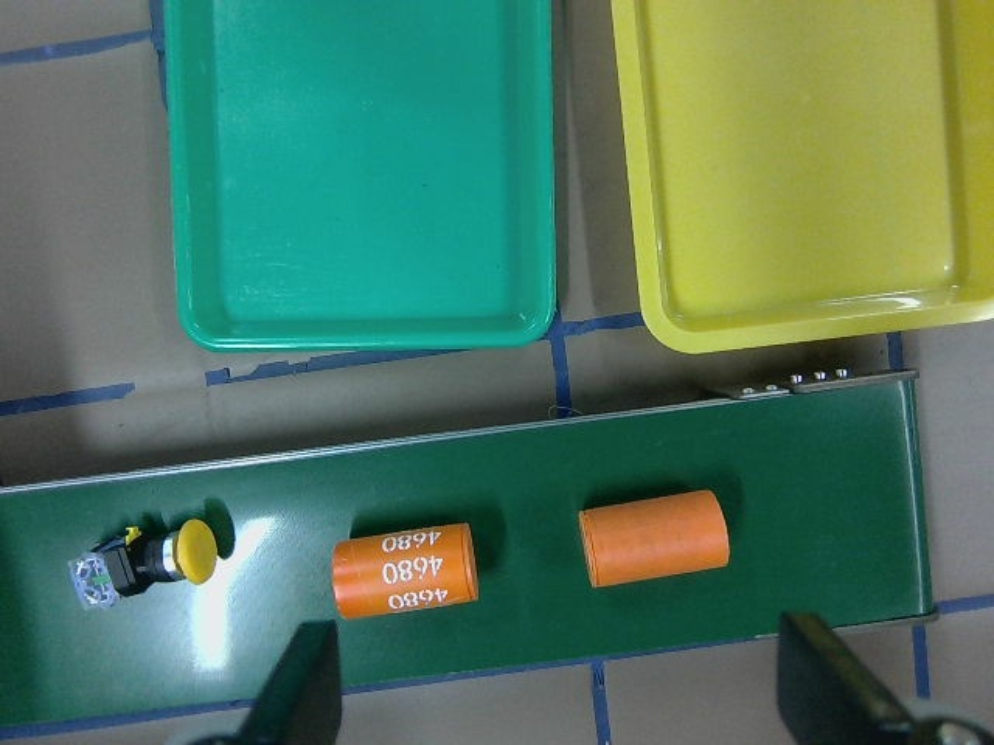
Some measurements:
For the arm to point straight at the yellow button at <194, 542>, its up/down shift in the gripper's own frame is 0.077 m down.
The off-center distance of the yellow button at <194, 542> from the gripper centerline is 0.200 m left.
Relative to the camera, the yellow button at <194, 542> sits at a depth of 0.442 m.
